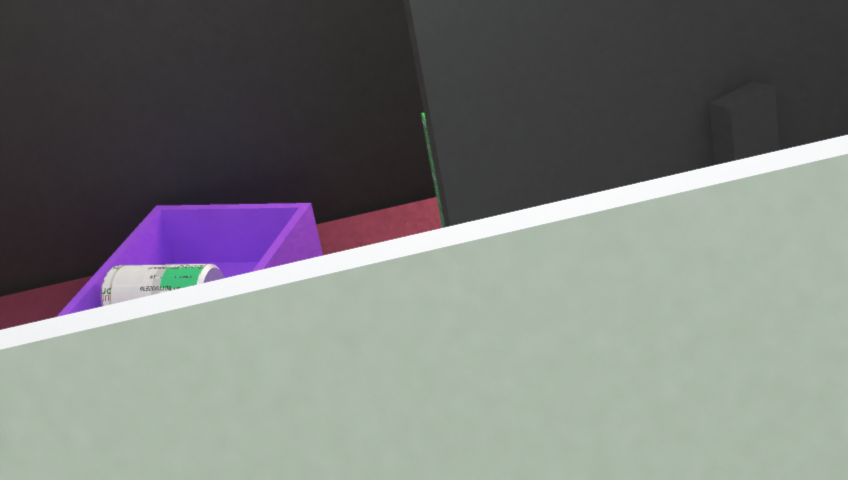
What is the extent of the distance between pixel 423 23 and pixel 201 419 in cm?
44.4

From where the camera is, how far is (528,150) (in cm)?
123.5

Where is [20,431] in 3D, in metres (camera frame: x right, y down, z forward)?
(-0.202, 0.096, 0.775)

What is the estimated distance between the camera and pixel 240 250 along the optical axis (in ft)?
5.99

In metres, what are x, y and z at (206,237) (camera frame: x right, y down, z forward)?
(-0.257, -0.003, 1.831)

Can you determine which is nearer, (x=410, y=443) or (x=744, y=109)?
(x=410, y=443)

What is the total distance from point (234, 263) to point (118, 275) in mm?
203

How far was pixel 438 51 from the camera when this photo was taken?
115.3cm

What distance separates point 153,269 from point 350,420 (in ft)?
2.91

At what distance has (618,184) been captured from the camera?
4.284 ft

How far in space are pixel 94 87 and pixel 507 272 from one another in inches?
43.46

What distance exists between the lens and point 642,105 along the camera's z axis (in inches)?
50.98

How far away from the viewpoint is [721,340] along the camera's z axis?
2.695ft

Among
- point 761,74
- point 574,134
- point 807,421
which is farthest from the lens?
point 761,74

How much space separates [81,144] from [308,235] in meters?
0.29

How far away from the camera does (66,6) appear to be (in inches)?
68.38

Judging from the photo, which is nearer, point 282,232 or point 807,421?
point 807,421

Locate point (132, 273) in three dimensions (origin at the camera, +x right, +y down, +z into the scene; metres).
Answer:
(-0.312, 0.036, 1.657)

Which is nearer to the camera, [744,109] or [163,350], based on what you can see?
[163,350]

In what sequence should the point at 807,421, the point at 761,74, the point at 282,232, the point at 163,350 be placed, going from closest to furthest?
the point at 163,350 → the point at 807,421 → the point at 761,74 → the point at 282,232

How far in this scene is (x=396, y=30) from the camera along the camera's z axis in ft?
5.95

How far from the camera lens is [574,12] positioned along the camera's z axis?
4.004 feet

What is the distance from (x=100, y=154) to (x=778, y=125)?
816mm
